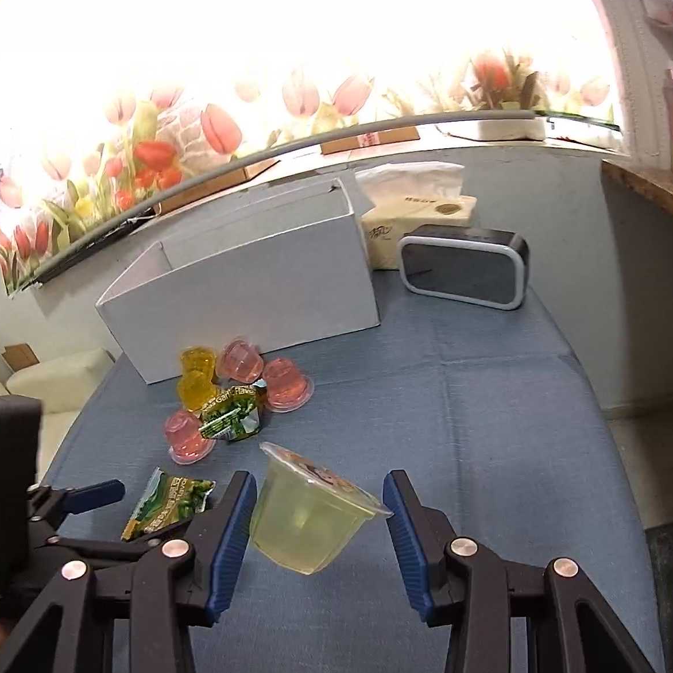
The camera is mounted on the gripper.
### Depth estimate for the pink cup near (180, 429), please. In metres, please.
0.274 metres.

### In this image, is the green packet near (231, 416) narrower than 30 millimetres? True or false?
False.

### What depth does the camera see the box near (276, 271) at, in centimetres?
30.6 centimetres.

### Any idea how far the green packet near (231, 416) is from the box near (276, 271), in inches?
5.3 inches.

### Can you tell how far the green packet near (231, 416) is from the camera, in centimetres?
28.0 centimetres.

